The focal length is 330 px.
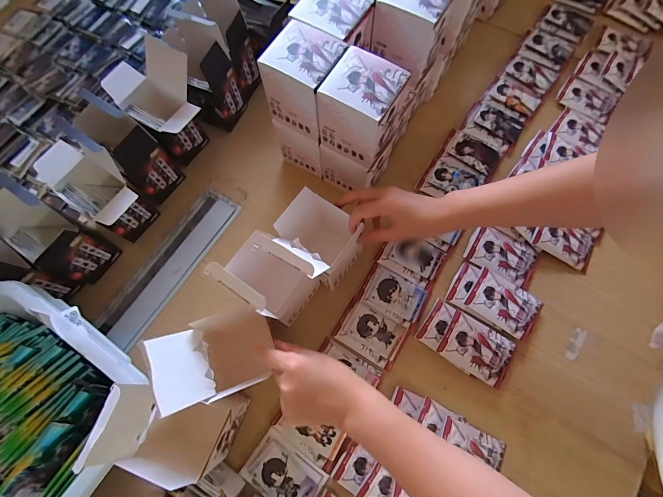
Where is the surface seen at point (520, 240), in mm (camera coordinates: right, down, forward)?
(313, -14, 556)

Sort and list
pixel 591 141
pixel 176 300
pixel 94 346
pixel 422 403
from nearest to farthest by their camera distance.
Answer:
pixel 94 346
pixel 422 403
pixel 176 300
pixel 591 141

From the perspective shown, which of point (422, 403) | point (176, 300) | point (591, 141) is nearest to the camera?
point (422, 403)

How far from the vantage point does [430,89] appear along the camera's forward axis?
2.033 feet

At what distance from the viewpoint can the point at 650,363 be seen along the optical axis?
0.501 metres

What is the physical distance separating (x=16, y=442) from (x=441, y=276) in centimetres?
60.2

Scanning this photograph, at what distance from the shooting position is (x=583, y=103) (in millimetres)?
639

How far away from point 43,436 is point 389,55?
664 millimetres

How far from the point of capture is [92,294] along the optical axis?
0.554 metres

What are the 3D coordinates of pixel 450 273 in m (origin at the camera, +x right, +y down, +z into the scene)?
(0.194, 0.040, 0.547)

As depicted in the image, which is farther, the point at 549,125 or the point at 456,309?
the point at 549,125

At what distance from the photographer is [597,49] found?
2.233 feet

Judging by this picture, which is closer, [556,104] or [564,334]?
[564,334]

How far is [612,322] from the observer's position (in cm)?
52.6

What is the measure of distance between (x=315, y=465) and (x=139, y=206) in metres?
0.480

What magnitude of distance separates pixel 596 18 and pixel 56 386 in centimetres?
115.4

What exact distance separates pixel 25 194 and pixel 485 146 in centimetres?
70.2

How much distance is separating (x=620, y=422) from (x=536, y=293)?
0.684 ft

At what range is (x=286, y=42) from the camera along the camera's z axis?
42.0cm

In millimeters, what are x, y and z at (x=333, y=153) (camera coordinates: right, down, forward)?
(4, -143, 505)

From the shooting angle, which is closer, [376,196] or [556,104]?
[376,196]

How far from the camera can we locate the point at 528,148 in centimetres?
61.5

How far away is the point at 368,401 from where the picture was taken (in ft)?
1.158
